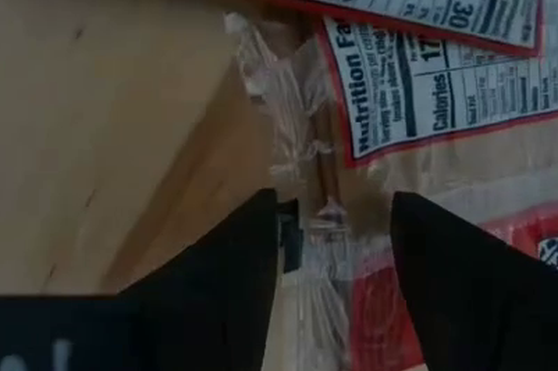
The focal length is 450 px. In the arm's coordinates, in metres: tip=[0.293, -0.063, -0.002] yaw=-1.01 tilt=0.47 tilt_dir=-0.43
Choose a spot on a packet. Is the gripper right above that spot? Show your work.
Packet: at (302, 178)
Spot straight below the gripper: (340, 211)
Offset right in the picture ≈ -0.010 m
Offset up in the picture ≈ 0.009 m
Picture right, in the arm's axes = (cos(yaw), sin(yaw)) = (cos(-1.01), sin(-1.01)) = (0.532, -0.847)
Picture up, in the arm's axes = (-sin(yaw), cos(yaw)) = (0.847, 0.532)
Move = offset right * picture right + offset up * picture up = -0.010 * (0.532, -0.847) + 0.009 * (0.847, 0.532) = (0.002, 0.013) m
New position = tip + move = (0.293, -0.063) + (0.002, 0.013) = (0.295, -0.050) m
Distance to move = sqrt(0.002^2 + 0.013^2) = 0.013 m
Lined up (within 0.02 m)? 0.013 < 0.02, so yes
